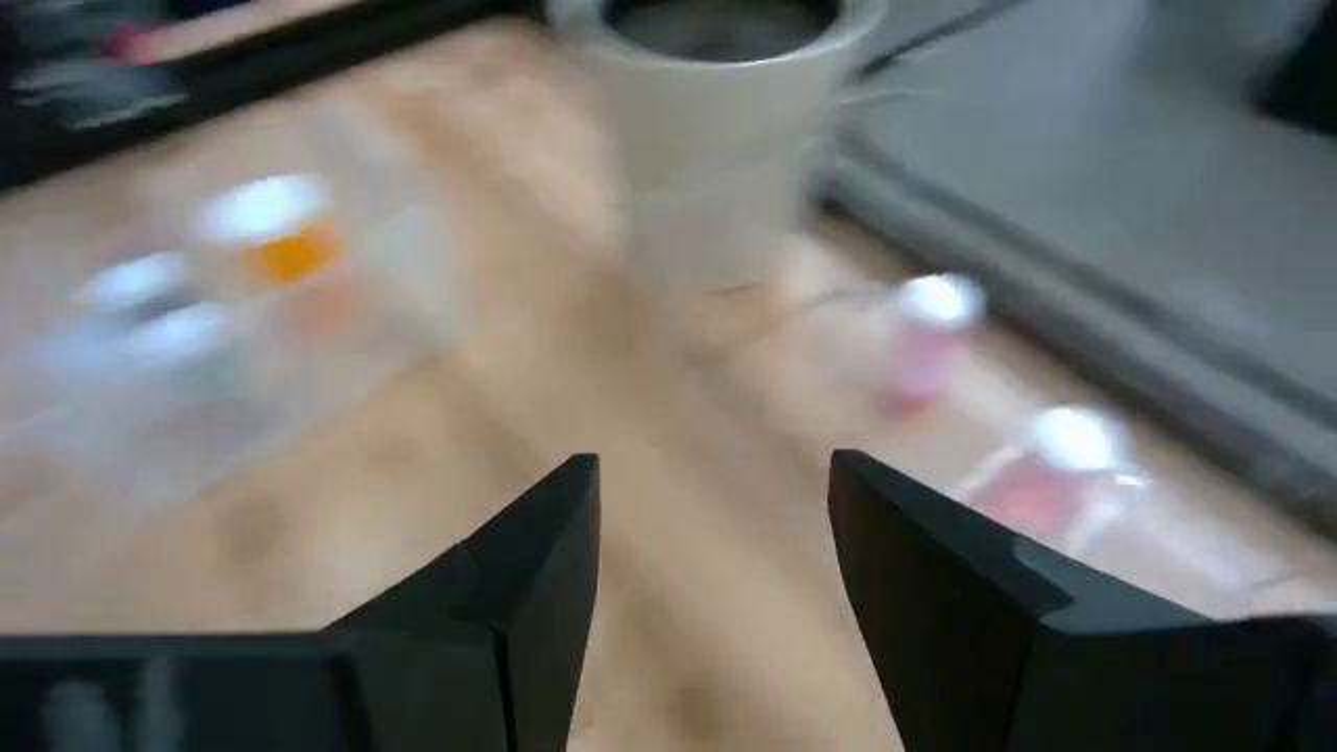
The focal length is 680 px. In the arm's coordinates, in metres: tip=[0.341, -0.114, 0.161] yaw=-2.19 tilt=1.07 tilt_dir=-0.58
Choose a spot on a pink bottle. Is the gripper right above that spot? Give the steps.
Pink bottle: pixel (941, 301)
Going straight down, the gripper lands at: (728, 741)
Error right in the image ≈ 0.093 m
Error up in the image ≈ 0.144 m
Image right, in the arm's axes = (cos(yaw), sin(yaw)) = (cos(-2.19), sin(-2.19)) = (-0.580, -0.814)
Image up, in the arm's axes = (-sin(yaw), cos(yaw)) = (0.814, -0.580)
Move = error right · image right + error up · image up = 0.093 · (-0.580, -0.814) + 0.144 · (0.814, -0.580) = (0.063, -0.159) m
Goal = tip + move = (0.341, -0.114) + (0.063, -0.159) = (0.404, -0.273) m
Distance to move = √(0.063² + (-0.159)²) = 0.171 m
Lined up (within 0.02 m)? 0.171 ≥ 0.02, so no
